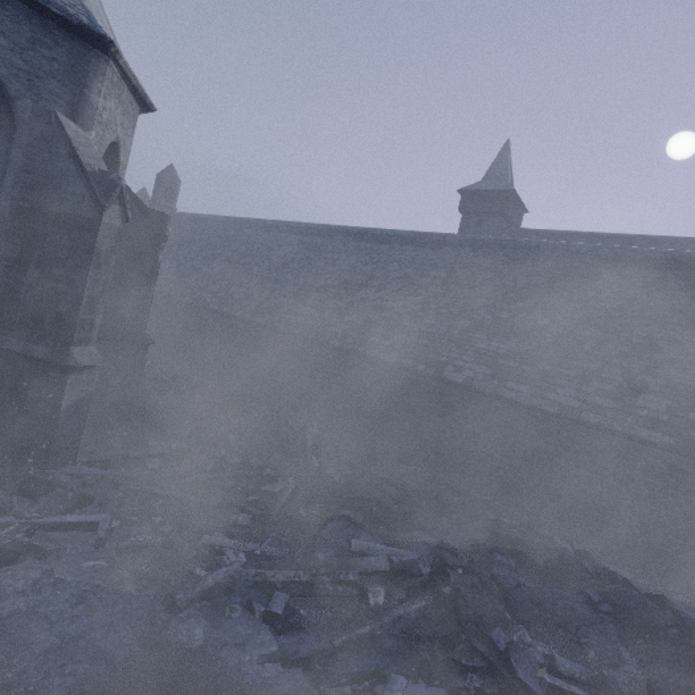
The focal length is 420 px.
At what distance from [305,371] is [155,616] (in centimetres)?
1139

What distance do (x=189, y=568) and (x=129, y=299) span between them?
21.3 ft

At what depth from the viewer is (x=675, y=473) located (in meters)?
9.65

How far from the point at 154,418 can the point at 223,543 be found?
5621 mm

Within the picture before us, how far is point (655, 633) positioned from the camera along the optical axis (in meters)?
6.42

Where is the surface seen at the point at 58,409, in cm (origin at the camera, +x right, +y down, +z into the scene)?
(-455, 95, 690)

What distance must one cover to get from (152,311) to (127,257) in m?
14.6

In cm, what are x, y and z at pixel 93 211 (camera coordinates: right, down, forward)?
(-408, -221, 678)

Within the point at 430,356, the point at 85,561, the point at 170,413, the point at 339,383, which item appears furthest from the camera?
the point at 339,383

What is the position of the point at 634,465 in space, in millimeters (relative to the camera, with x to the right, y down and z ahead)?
(6853, 2772, 10120)

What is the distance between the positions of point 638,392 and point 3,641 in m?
12.8

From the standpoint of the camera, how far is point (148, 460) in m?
8.22

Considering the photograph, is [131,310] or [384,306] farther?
[384,306]

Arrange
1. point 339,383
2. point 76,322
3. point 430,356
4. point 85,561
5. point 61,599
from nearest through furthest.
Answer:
point 61,599, point 85,561, point 76,322, point 430,356, point 339,383

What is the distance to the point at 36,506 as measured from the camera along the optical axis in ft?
22.8

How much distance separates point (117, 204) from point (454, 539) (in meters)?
8.45

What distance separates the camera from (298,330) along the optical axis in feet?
55.4

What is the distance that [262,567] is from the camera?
21.2ft

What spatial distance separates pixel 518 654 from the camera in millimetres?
5352

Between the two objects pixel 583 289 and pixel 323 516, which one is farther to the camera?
pixel 583 289

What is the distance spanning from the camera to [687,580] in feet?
31.0

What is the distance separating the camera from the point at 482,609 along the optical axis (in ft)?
19.2

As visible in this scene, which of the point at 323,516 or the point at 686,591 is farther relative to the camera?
the point at 686,591
